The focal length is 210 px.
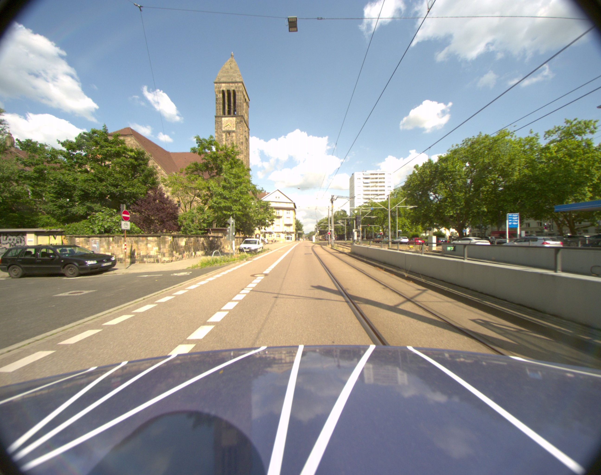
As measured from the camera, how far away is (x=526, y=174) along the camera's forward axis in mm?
36376

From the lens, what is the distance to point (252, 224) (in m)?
32.1

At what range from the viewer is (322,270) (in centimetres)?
1068

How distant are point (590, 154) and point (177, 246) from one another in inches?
2402

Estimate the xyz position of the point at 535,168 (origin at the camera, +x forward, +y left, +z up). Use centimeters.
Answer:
(3747, -4141, 1265)

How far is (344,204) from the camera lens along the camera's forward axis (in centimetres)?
3555

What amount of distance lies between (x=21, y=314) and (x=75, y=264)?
5.36m

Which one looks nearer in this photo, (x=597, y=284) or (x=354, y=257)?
(x=597, y=284)

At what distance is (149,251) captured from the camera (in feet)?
43.7

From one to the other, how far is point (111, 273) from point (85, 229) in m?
5.81

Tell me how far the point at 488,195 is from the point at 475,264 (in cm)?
4967

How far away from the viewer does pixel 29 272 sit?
9.58m

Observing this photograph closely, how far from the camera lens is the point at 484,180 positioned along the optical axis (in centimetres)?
3775

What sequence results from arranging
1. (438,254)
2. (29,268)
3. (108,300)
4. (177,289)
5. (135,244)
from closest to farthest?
(108,300) → (177,289) → (29,268) → (135,244) → (438,254)

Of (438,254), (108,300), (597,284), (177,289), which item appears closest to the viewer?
(108,300)

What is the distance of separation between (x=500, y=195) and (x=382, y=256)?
48.1m

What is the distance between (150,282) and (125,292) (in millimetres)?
1648

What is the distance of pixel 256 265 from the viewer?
528 inches

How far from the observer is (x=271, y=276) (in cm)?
938

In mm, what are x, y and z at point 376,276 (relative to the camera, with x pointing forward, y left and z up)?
(8794, -3129, -1530)

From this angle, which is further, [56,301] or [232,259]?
[232,259]

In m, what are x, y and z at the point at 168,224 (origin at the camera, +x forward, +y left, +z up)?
(19.50, 12.33, 1.40)

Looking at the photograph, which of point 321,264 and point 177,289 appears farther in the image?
point 321,264
